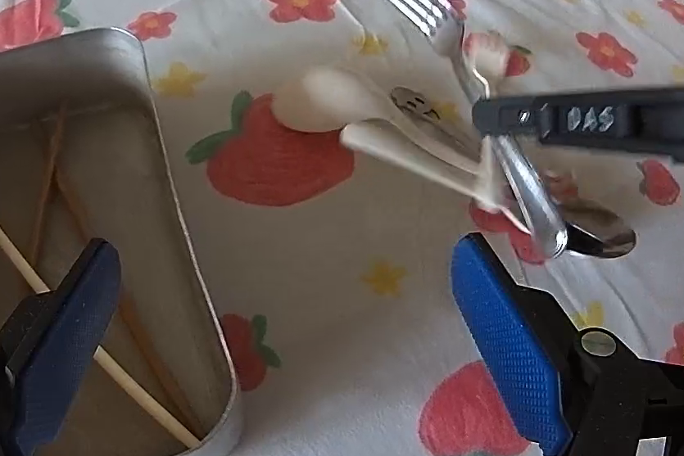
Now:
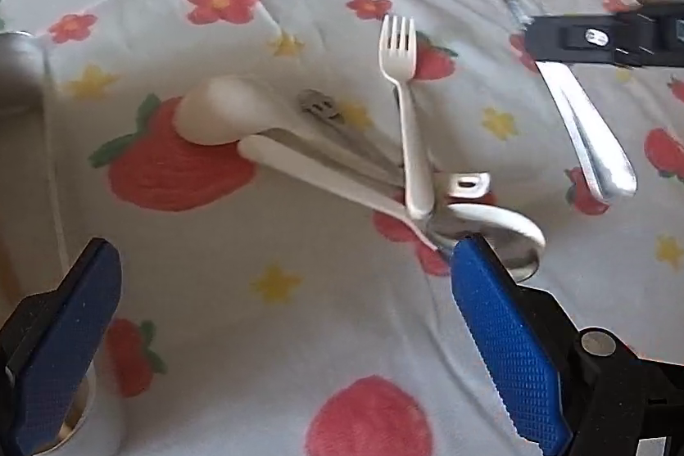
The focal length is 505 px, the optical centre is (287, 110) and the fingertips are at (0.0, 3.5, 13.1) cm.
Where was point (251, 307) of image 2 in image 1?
[361, 300]
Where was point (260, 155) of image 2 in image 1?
[365, 147]
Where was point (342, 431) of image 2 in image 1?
[452, 415]
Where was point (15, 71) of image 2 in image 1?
[106, 68]
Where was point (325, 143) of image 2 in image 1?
[423, 137]
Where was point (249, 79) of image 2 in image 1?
[347, 70]
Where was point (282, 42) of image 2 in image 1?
[365, 40]
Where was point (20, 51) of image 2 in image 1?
[111, 47]
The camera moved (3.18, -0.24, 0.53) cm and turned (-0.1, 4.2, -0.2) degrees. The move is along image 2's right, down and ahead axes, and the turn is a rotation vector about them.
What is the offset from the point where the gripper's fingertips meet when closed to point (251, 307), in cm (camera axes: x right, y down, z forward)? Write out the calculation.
Match in image 1: (361, 300)
Lens distortion: too large to triangulate
Depth by eye ≈ 20.3 cm
Right of the camera ≈ -1.6 cm
Down from the camera ≈ 8.4 cm
From the fingertips = (right, down, depth) - fingertips = (-1.6, 8.4, 20.3) - (0.0, 3.5, 13.1) = (-1.6, 4.9, 7.2) cm
Between the fingers? no
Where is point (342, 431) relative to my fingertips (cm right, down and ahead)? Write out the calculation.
Match in image 1: (452, 415)
Lens distortion: too large to triangulate
Depth by eye ≈ 16.6 cm
Right of the camera ≈ 2.1 cm
Down from the camera ≈ 12.4 cm
From the fingertips = (right, down, depth) - fingertips = (2.1, 12.4, 16.6) - (0.0, 3.5, 13.1) = (2.1, 8.9, 3.5) cm
Between the fingers? no
